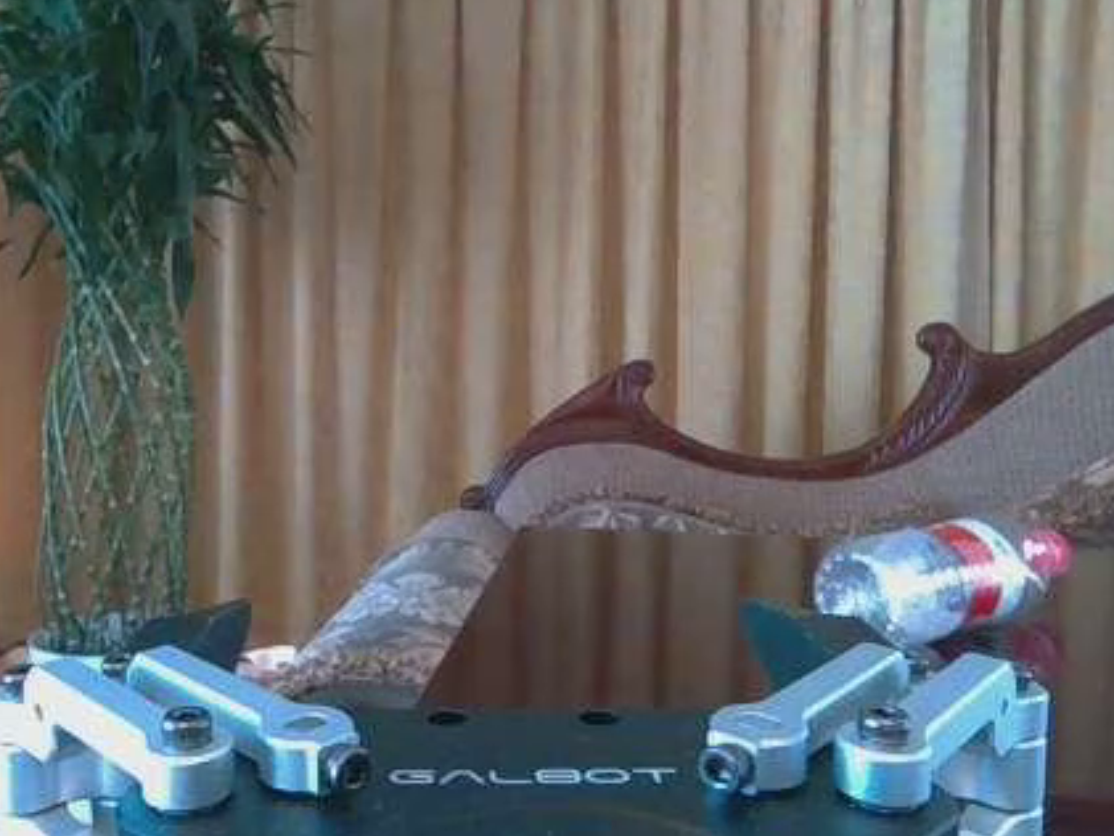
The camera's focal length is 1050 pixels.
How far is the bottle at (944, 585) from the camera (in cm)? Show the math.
Physical size ≈ 5.9 cm
Opposite edges: (933, 525), (954, 632)
Size in pixels = sqrt((954 - 933)^2 + (632 - 525)^2) = 109 px
Distance from the camera = focal length * physical size / size in pixels = 1050 * 5.9 / 109 = 56.8 cm
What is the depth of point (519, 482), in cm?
203.3
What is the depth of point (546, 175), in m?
2.565
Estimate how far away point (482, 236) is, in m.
2.601
